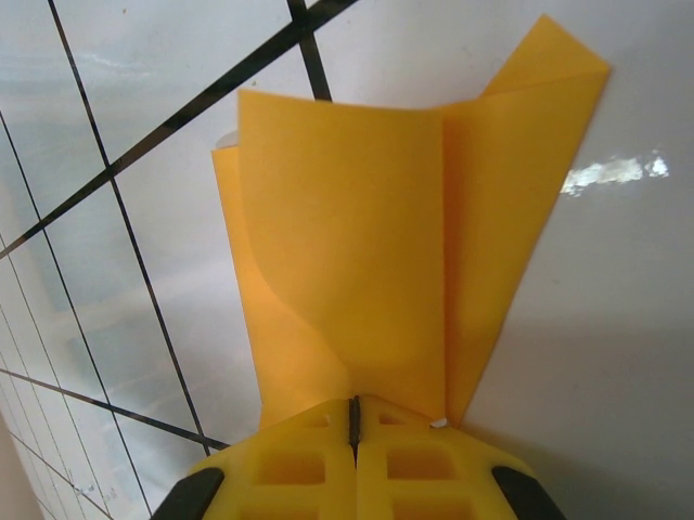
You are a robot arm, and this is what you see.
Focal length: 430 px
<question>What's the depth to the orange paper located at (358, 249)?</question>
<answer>7.5 cm, roughly.</answer>
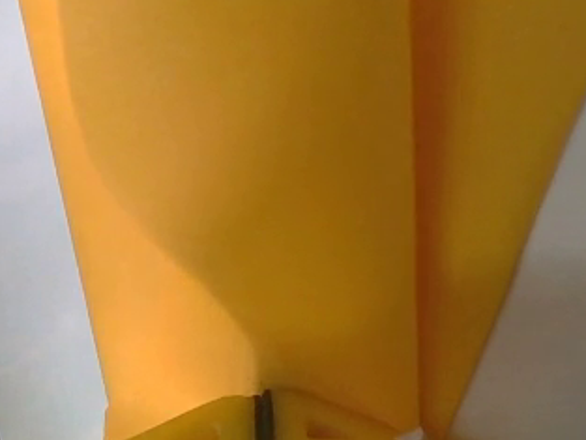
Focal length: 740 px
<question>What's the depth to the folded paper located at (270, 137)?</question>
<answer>7.7 cm, roughly.</answer>
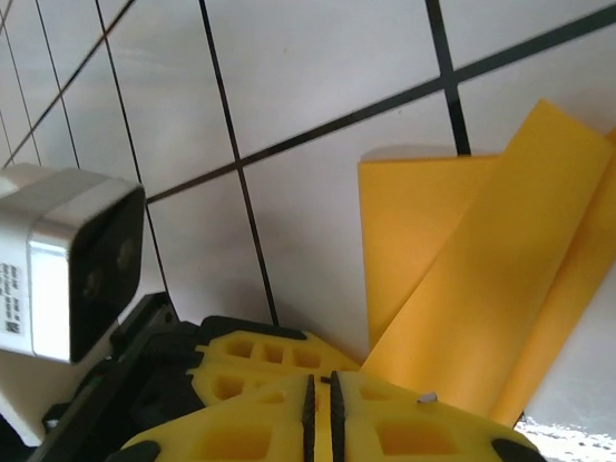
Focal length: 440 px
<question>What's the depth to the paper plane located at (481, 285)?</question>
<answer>11.2 cm, roughly.</answer>
